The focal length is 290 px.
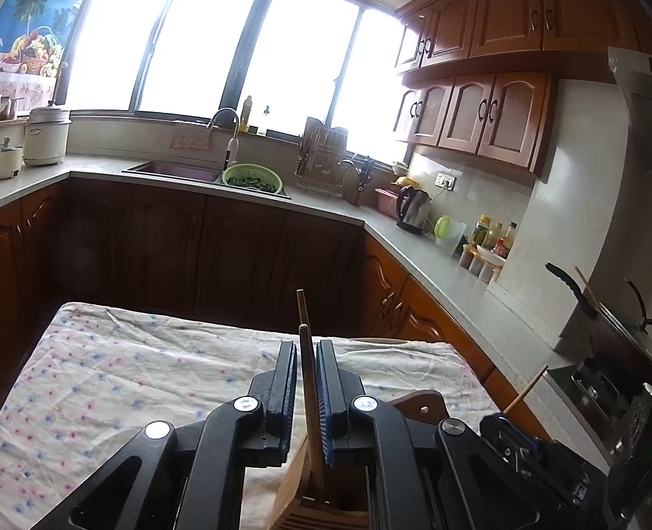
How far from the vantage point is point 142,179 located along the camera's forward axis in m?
0.994

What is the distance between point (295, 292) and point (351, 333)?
0.341 meters

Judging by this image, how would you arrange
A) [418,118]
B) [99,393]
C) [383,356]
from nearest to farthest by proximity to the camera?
[99,393], [383,356], [418,118]

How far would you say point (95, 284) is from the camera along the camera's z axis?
1.113 meters

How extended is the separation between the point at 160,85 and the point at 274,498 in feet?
6.947

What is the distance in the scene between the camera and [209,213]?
45.00 inches

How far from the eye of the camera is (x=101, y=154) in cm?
130.9

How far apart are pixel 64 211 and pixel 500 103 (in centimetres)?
194.8

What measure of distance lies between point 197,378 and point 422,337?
2.239 feet

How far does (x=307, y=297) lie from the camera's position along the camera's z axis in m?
1.417

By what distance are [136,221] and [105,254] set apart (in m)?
0.250

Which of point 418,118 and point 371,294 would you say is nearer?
point 371,294

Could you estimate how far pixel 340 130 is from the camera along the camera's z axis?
5.224ft

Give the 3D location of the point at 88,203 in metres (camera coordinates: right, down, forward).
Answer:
(-1.051, -0.291, 0.952)

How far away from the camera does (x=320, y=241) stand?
1.308 m

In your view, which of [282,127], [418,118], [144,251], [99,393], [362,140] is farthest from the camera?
[362,140]

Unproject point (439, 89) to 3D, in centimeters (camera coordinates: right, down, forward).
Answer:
(63.4, -95.1, 127.5)

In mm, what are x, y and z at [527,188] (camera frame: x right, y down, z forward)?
(908, -346, 1036)

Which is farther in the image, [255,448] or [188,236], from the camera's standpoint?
[188,236]

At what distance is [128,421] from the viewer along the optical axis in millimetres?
230

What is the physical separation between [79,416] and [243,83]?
1909mm

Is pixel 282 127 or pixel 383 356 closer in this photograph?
pixel 383 356

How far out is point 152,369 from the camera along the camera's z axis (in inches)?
12.25
